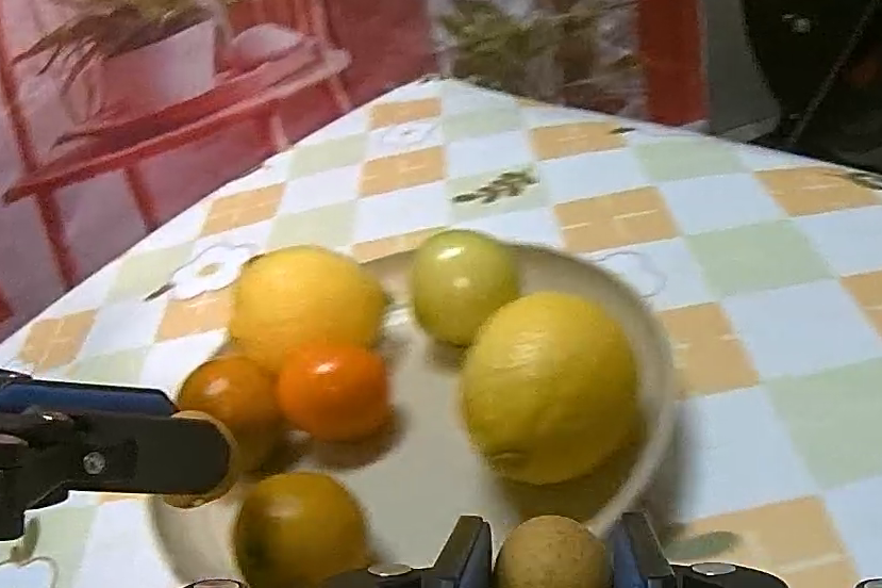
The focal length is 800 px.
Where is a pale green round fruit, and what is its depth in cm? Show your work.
Position in the image: (461, 270)
Edges: (418, 322), (498, 241)
Size in pixels = √((498 − 418)² + (322 − 241)²) = 114 px
Actual size ≈ 4.4 cm
Depth = focal length × actual size / size in pixels = 800 × 4.4 / 114 = 30.9 cm
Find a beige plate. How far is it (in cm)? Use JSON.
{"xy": [414, 480], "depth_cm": 26.9}
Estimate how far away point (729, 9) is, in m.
1.410
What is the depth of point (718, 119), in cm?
149.8
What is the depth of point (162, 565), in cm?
26.0
